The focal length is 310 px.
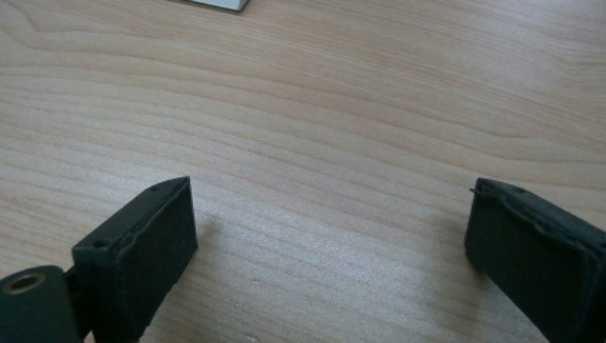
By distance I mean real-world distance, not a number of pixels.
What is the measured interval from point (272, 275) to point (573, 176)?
115 millimetres

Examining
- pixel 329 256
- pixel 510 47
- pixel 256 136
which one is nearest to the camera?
pixel 329 256

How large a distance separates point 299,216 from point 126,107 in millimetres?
85

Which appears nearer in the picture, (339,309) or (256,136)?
(339,309)

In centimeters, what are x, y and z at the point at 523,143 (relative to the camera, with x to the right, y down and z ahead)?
(8.6, -1.1, 12.0)

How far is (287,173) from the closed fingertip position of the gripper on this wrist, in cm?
1.5

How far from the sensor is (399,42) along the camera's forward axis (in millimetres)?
144

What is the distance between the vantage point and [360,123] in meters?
0.124

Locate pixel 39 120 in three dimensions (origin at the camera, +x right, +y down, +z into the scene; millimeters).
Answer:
(-106, -20, 124)

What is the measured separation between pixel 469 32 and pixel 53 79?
0.190 meters

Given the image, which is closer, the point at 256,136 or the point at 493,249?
the point at 493,249

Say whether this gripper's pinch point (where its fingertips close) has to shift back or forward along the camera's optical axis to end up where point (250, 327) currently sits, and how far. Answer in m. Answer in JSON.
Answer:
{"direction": "back", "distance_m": 0.021}

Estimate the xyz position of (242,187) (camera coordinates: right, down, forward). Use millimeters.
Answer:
(-22, 6, 112)

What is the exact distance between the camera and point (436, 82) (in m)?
0.134

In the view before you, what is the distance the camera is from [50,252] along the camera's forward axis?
0.334 ft

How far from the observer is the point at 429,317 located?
0.093 metres

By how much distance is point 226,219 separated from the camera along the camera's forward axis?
107 mm

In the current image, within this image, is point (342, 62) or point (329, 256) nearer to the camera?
point (329, 256)

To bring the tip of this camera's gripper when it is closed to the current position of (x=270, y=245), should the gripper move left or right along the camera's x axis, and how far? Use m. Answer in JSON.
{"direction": "left", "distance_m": 0.019}

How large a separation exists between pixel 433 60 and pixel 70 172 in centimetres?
15.6

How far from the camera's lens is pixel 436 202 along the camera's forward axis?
0.359 ft

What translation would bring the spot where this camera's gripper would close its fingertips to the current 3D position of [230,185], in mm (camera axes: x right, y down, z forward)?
(-35, -2, 0)

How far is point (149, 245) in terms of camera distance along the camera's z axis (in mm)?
64

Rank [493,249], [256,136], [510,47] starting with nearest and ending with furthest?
[493,249]
[256,136]
[510,47]

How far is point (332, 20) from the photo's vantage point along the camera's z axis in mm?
150

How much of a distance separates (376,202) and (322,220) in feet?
0.067

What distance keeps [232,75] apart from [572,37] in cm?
15.9
